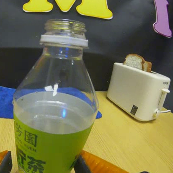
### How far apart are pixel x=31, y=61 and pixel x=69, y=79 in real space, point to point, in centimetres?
Roughly 39.0 cm.

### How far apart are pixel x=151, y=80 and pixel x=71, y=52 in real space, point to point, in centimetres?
Roughly 30.5 cm.

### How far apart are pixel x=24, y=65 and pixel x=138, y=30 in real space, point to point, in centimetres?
Roughly 48.8 cm.

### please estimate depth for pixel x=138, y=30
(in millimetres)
Roughly 499 mm.

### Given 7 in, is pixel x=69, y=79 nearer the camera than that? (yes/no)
Yes.

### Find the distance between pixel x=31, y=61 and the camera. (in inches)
Roughly 16.6 in.

